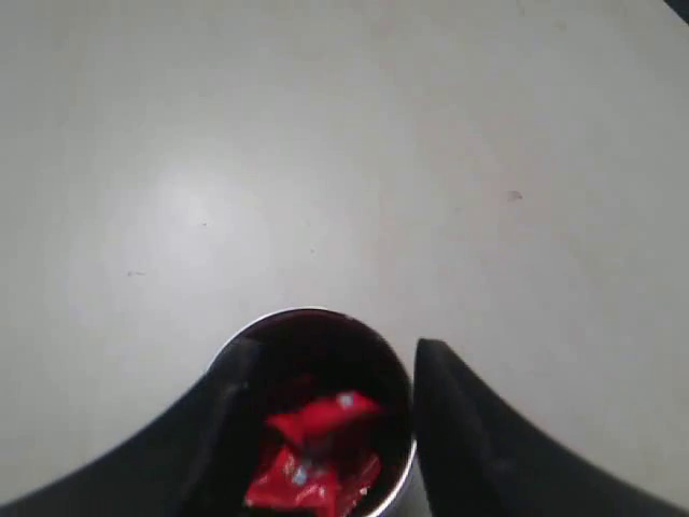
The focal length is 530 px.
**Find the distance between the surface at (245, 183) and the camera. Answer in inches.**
Roughly 11.5 inches from the viewpoint.

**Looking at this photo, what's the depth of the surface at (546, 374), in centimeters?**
The camera is 24.3 centimeters from the surface at (546, 374).

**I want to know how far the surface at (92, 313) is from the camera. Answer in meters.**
Close to 0.248 meters.

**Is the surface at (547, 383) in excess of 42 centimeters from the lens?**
No.

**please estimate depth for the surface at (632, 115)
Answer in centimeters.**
Estimated at 33.3 centimeters.

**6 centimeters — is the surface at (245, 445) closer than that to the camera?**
No.

